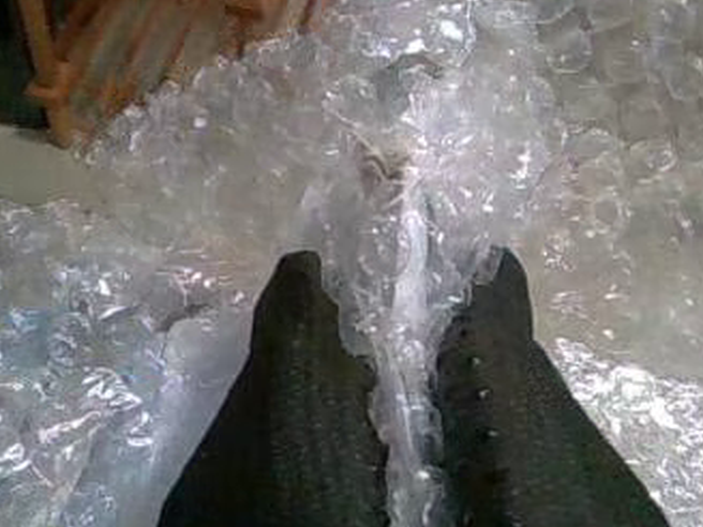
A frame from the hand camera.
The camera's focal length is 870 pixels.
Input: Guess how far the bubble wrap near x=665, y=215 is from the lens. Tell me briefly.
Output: Its depth is about 12.4 cm.
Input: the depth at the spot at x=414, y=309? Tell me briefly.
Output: It's 7.4 cm away.
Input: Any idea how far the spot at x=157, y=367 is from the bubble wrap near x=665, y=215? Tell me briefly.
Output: It comes to 7.4 cm.
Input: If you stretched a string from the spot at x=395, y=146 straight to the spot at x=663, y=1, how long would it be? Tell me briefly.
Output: 5.1 cm
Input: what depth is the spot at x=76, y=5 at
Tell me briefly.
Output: About 74.9 cm from the camera.
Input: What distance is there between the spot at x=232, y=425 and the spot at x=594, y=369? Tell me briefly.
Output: The distance is about 6.7 cm.
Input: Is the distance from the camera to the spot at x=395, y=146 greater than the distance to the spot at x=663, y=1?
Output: no
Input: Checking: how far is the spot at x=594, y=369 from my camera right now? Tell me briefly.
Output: 11.8 cm or so.
